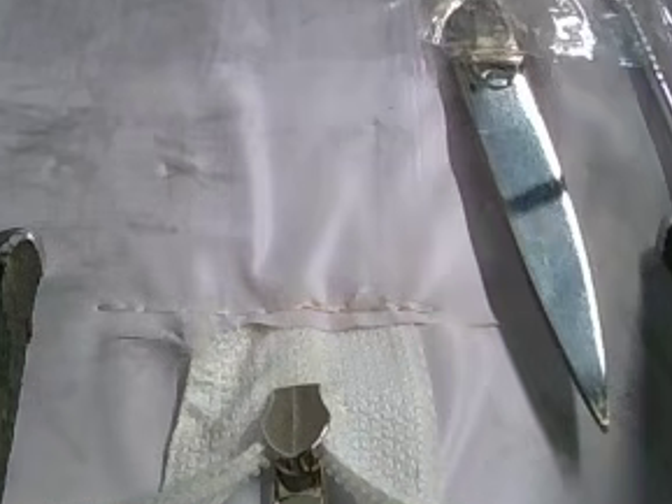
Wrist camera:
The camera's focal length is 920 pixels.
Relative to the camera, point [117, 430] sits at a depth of 0.088m.
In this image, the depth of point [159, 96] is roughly 0.111m.
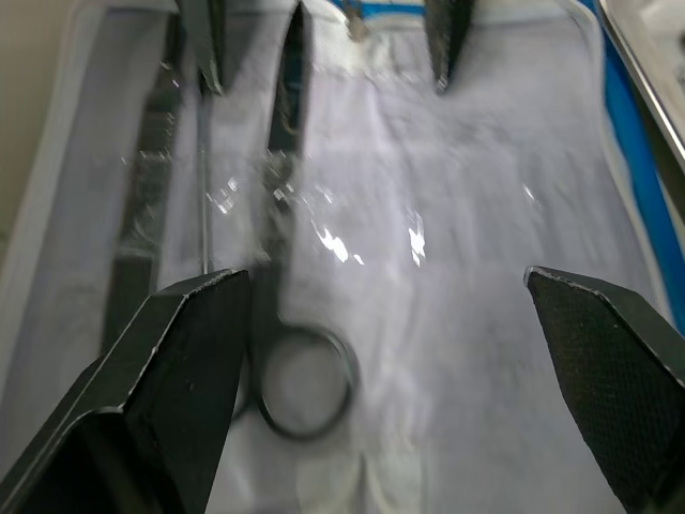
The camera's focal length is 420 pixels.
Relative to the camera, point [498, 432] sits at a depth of 0.094m.
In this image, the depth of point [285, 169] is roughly 0.113m.
